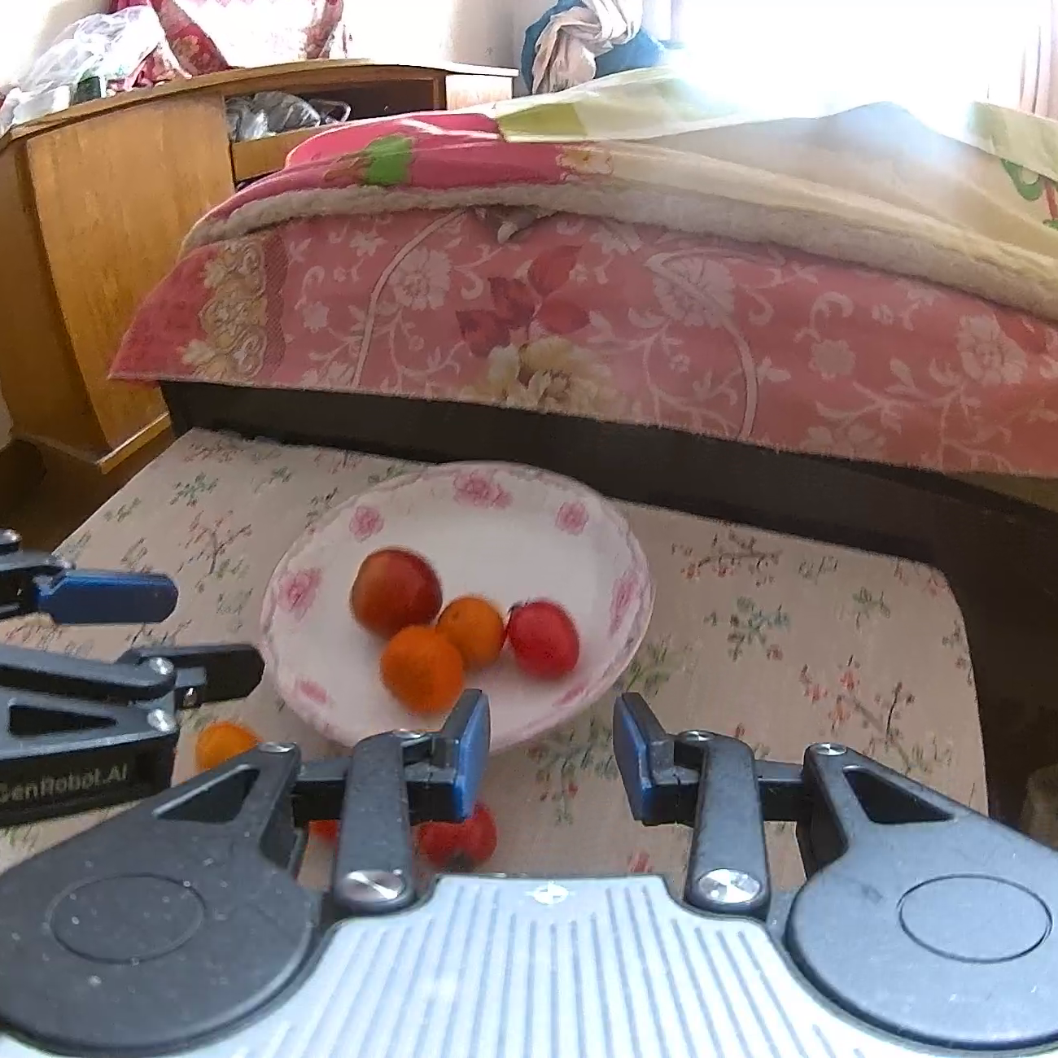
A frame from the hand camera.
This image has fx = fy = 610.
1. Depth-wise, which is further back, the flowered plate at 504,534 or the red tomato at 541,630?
The flowered plate
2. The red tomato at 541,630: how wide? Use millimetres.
27mm
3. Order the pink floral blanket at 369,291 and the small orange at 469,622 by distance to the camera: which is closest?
The small orange
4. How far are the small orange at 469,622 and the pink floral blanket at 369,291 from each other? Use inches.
9.1in
